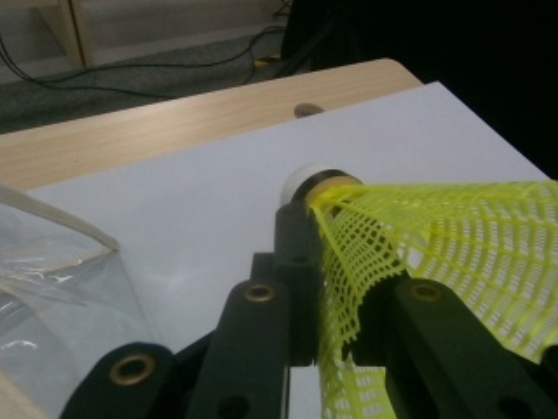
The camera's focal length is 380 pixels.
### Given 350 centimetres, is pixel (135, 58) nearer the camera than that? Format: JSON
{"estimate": true}

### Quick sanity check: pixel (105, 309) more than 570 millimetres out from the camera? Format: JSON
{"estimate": false}

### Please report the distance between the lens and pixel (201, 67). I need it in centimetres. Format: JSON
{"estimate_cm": 162.6}

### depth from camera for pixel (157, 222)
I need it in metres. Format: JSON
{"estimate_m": 0.358}

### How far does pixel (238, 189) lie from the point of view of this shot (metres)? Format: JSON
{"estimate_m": 0.401}

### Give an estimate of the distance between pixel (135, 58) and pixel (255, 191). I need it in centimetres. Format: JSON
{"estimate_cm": 142.0}

